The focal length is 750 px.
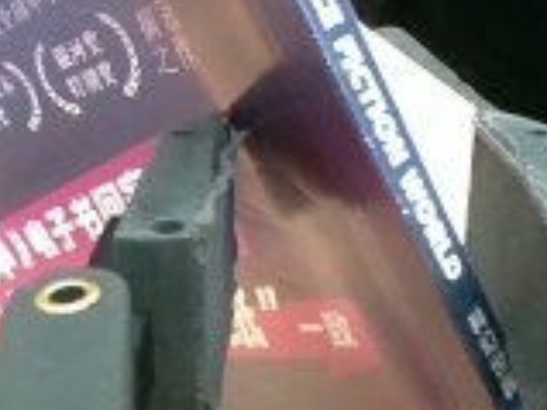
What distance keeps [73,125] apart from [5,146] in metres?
0.028

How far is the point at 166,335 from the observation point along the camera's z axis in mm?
78

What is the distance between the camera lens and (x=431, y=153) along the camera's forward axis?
1.656 feet

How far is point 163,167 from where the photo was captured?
0.092m

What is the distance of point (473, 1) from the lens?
152.6cm

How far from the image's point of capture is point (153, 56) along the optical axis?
121mm

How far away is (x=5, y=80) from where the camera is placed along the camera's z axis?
0.156 m

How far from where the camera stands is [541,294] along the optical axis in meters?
0.084

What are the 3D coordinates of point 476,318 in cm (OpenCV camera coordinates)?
(2.5, 1.4, 9.2)

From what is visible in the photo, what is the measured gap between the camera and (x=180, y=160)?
0.094 m

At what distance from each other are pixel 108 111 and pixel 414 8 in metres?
1.613

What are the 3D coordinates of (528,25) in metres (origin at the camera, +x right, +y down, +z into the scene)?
(0.504, -0.354, 1.439)

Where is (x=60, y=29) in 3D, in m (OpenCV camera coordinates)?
(-0.040, -0.033, 0.137)

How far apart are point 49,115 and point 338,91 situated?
80 millimetres

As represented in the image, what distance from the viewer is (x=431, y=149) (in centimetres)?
51.0
